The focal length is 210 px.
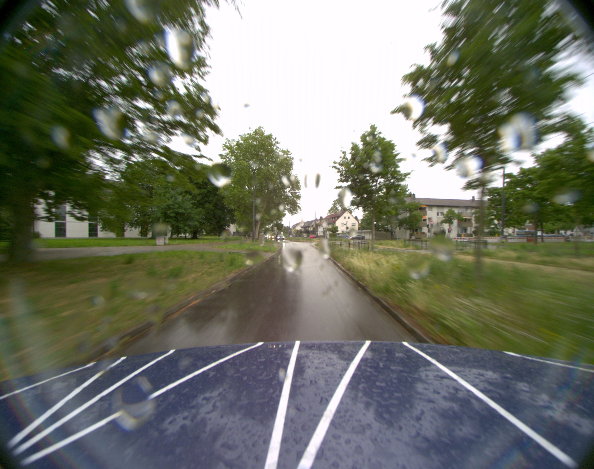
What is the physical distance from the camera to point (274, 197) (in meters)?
45.4

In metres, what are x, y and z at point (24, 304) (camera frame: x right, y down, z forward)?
(-5.21, 1.29, 3.97)

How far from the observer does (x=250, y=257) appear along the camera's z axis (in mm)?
13000

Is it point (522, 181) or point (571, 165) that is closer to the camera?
point (571, 165)

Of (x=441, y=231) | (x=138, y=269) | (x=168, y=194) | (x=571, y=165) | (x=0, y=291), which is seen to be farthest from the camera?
(x=441, y=231)

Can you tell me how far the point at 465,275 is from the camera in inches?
218

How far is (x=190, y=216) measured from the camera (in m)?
34.5

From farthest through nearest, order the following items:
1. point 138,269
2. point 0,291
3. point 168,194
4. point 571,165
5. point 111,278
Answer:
point 168,194 > point 571,165 > point 138,269 > point 111,278 > point 0,291

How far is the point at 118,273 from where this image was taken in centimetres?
668

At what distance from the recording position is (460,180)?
14.4 feet

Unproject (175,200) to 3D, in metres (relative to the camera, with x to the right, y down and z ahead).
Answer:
(-17.14, -5.10, 29.15)

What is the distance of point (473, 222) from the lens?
5406cm

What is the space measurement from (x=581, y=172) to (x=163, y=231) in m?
61.2

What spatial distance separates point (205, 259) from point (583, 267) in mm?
17097

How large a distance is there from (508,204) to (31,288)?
4405cm

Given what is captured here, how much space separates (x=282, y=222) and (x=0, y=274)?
7236 cm

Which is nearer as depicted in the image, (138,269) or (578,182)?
(138,269)

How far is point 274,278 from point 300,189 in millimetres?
35847

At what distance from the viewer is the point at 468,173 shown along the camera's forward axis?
16.7ft

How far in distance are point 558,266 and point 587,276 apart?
2110 millimetres

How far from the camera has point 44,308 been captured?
12.9ft

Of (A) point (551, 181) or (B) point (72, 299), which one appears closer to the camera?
(B) point (72, 299)

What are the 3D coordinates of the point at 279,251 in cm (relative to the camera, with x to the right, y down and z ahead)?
(-188, 150, 2082)
